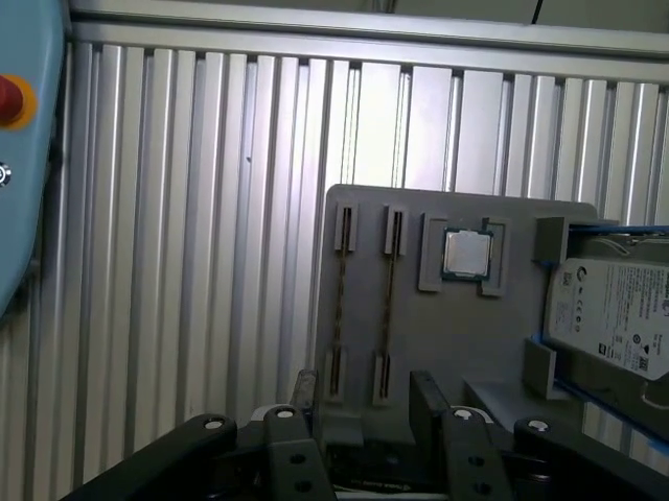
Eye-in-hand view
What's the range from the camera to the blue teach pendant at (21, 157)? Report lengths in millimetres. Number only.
278
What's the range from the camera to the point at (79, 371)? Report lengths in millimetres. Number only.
325
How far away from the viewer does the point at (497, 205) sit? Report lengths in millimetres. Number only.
310
